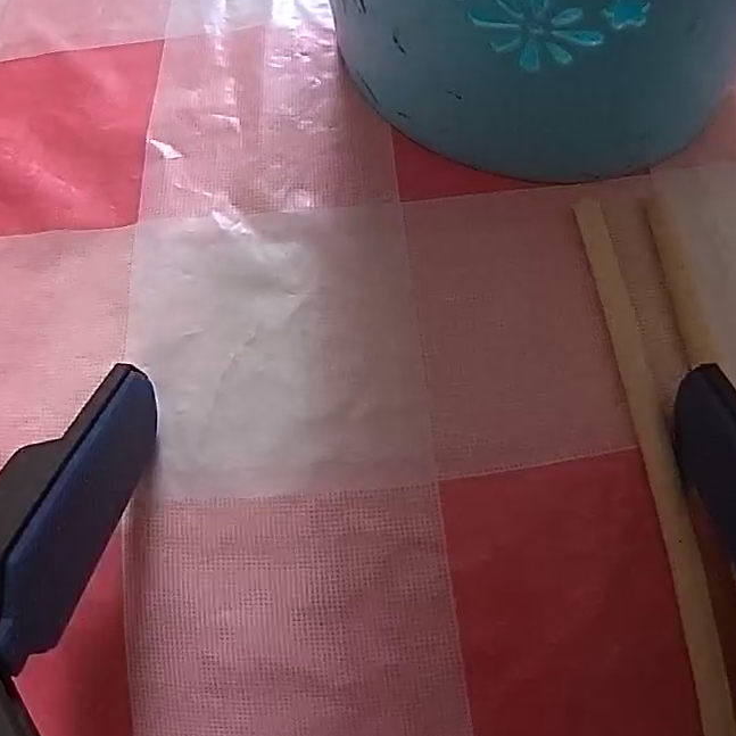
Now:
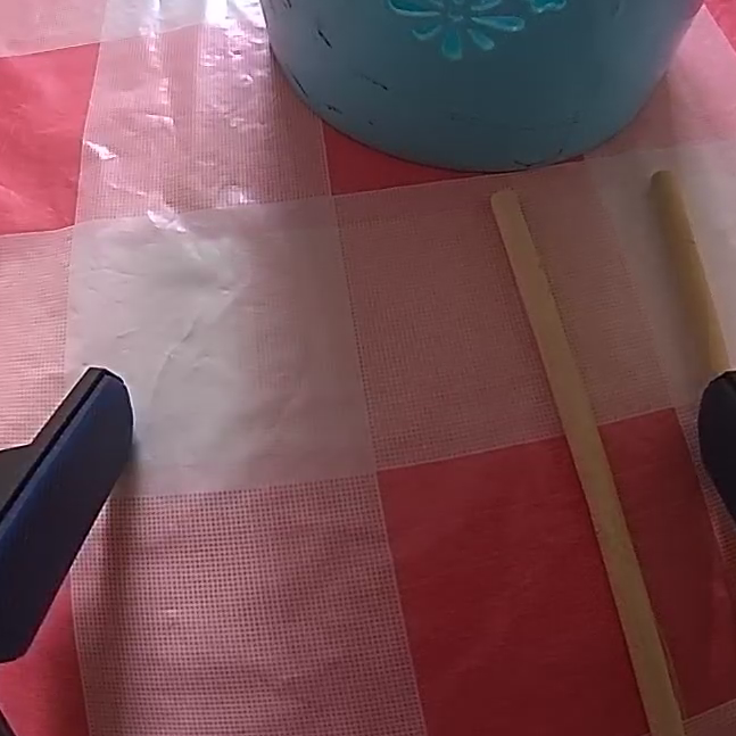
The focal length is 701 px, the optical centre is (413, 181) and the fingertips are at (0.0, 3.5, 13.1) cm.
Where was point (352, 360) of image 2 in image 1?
[418, 368]
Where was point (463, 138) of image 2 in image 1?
[534, 149]
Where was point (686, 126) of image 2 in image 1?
out of view
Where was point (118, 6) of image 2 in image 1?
[183, 2]
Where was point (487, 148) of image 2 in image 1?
[557, 159]
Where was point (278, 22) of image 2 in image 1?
[350, 26]
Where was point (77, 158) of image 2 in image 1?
[141, 156]
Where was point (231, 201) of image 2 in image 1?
[298, 205]
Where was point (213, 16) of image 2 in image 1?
[280, 16]
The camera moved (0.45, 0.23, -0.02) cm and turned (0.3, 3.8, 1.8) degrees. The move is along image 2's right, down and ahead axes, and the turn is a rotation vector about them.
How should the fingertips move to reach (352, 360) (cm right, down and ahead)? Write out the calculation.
Match in image 1: (418, 368)
Lens distortion: too large to triangulate
Estimated depth ≈ 12.1 cm
Right of the camera = (x − centre x) × depth ÷ focal length = (352 − 413) × 12.1 ÷ 701 = -1.1 cm
Down from the camera = (y − centre y) × depth ÷ focal length = (360 − 181) × 12.1 ÷ 701 = 3.1 cm
Offset = (right, down, depth) − fingertips = (-1.1, 3.1, 12.1) − (0.0, 3.5, 13.1) = (-1.1, -0.4, -1.0) cm
Between the fingers? yes
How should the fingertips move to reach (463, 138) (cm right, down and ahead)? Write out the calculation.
Match in image 1: (534, 149)
Lens distortion: small
Without the rotation = (534, 149) rotated by (-0.3, -3.8, -1.8) degrees = (486, 150)
Disparity in x = 486 − 463 = 23 px
Pixels from centre = 486 − 413 = 73 px
Depth = (focal length × move right − pixels from centre × move ahead) ÷ disparity = (701 × 0.45 − 73 × (-0.02)) ÷ 23 = (315.45 − (-1.46)) ÷ 23 = 316.91 ÷ 23 = 13.8 cm
Right of the camera = (x − centre x) × depth ÷ focal length = (463 − 413) × 13.8 ÷ 701 = 1.0 cm
Down from the camera = (y − centre y) × depth ÷ focal length = (138 − 181) × 13.8 ÷ 701 = -0.8 cm
Offset = (right, down, depth) − fingertips = (1.0, -0.8, 13.8) − (0.0, 3.5, 13.1) = (1.0, -4.3, 0.7) cm
Between the fingers? no
